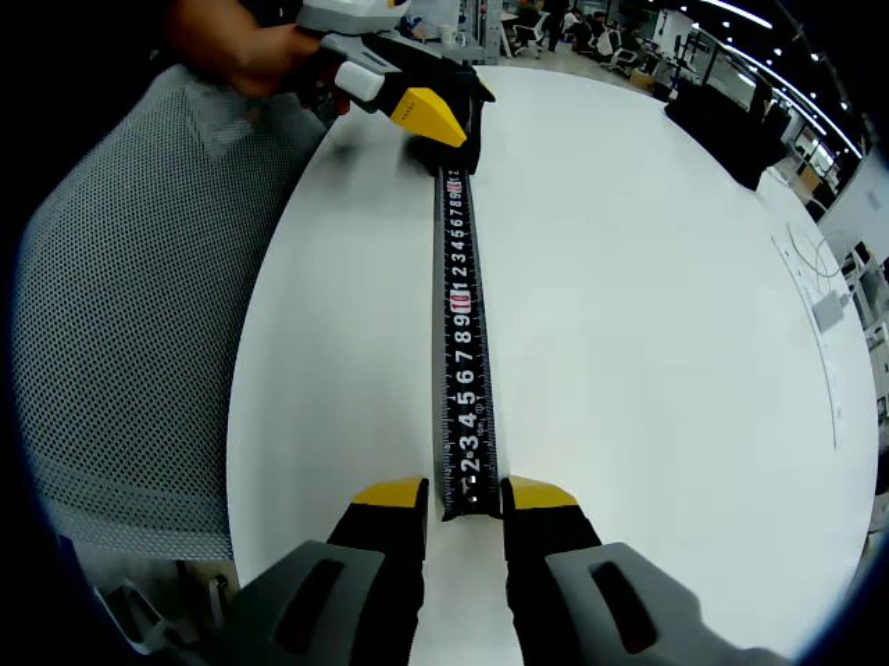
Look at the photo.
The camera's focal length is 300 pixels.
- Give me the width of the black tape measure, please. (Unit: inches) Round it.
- 1 inch
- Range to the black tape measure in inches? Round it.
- 5 inches
